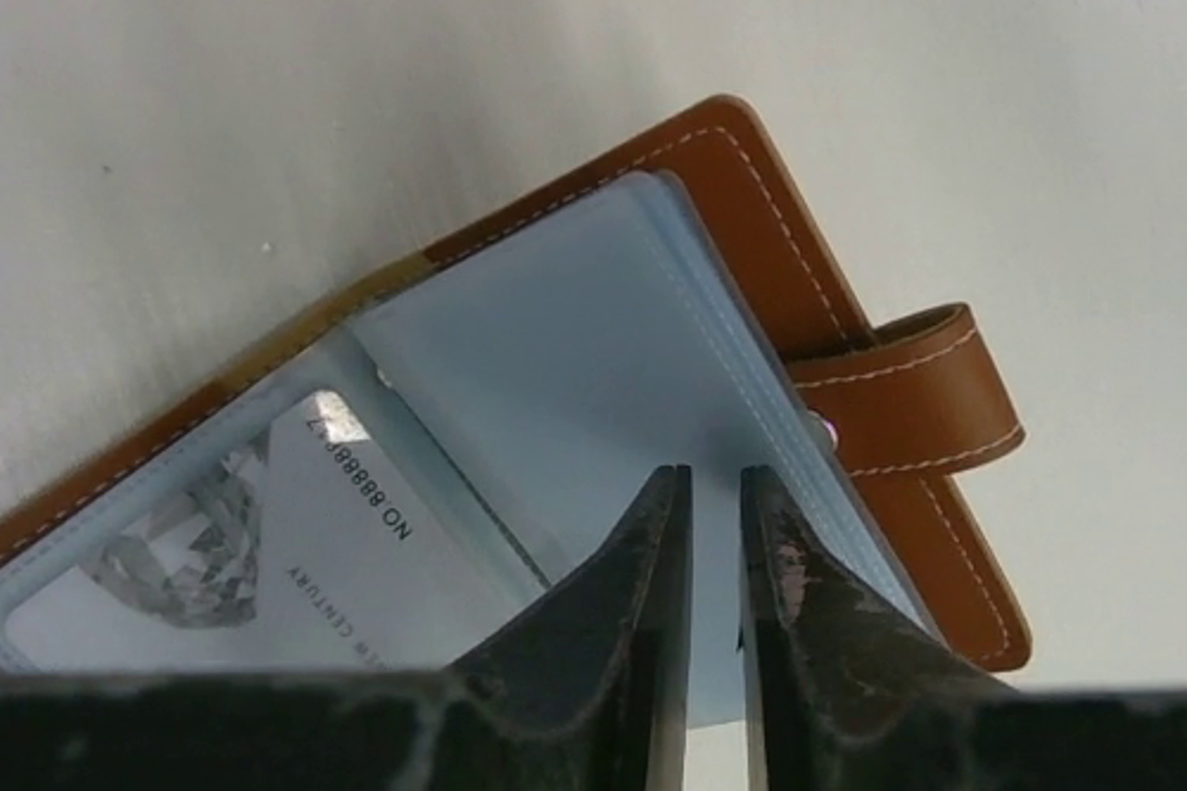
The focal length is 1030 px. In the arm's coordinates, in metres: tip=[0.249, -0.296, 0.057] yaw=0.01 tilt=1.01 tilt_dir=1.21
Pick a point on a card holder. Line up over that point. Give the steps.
Card holder: at (898, 381)
Where the gripper would land: (585, 465)
Offset right in the picture ~ 0.017 m
Offset up in the picture ~ 0.016 m
Picture right, in the arm's axes = (cos(yaw), sin(yaw)) = (cos(0.01), sin(0.01)) = (1.000, 0.010)
Picture up, in the arm's axes = (-sin(yaw), cos(yaw)) = (-0.010, 1.000)
Move = offset right * picture right + offset up * picture up = 0.017 * (1.000, 0.010) + 0.016 * (-0.010, 1.000) = (0.017, 0.016) m
Goal = tip + move = (0.249, -0.296) + (0.017, 0.016) = (0.266, -0.280) m
Length of the move = sqrt(0.017**2 + 0.016**2) = 0.023 m
Lined up to begin with (within 0.02 m)? 0.023 >= 0.02, so no
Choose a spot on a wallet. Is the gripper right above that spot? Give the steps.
Wallet: at (366, 492)
Where the gripper would land: (585, 465)
Offset right in the picture ~ -0.041 m
Offset up in the picture ~ -0.002 m
Picture right, in the arm's axes = (cos(yaw), sin(yaw)) = (cos(0.01), sin(0.01)) = (1.000, 0.010)
Picture up, in the arm's axes = (-sin(yaw), cos(yaw)) = (-0.010, 1.000)
Move = offset right * picture right + offset up * picture up = -0.041 * (1.000, 0.010) + (-0.002) * (-0.010, 1.000) = (-0.041, -0.002) m
Goal = tip + move = (0.249, -0.296) + (-0.041, -0.002) = (0.208, -0.298) m
Length of the move = sqrt((-0.041)**2 + (-0.002)**2) = 0.041 m
Lined up (within 0.02 m)? 0.041 >= 0.02, so no
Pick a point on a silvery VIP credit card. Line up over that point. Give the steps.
Silvery VIP credit card: at (288, 568)
Where the gripper would land: (585, 465)
Offset right in the picture ~ -0.052 m
Offset up in the picture ~ -0.012 m
Picture right, in the arm's axes = (cos(yaw), sin(yaw)) = (cos(0.01), sin(0.01)) = (1.000, 0.010)
Picture up, in the arm's axes = (-sin(yaw), cos(yaw)) = (-0.010, 1.000)
Move = offset right * picture right + offset up * picture up = -0.052 * (1.000, 0.010) + (-0.012) * (-0.010, 1.000) = (-0.052, -0.013) m
Goal = tip + move = (0.249, -0.296) + (-0.052, -0.013) = (0.197, -0.309) m
Length of the move = sqrt((-0.052)**2 + (-0.013)**2) = 0.054 m
Lined up to begin with (within 0.02 m)? 0.054 >= 0.02, so no
